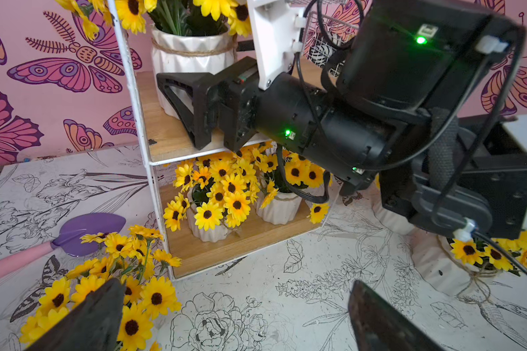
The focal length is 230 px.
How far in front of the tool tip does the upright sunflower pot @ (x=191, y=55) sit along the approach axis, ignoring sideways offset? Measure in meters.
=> That'd be 0.159 meters.
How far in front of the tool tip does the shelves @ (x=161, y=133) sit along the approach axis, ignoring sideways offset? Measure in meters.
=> That'd be 0.158 meters.
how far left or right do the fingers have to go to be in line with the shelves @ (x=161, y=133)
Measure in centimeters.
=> 7.6 centimeters to the left.
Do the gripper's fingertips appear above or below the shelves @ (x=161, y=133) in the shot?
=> In the shot, the gripper's fingertips are below the shelves @ (x=161, y=133).
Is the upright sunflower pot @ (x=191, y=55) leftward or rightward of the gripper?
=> Left, judging by the image.
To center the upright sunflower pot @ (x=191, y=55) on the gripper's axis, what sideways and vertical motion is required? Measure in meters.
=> It's 0.040 meters to the left and 0.077 meters up in the gripper's frame.
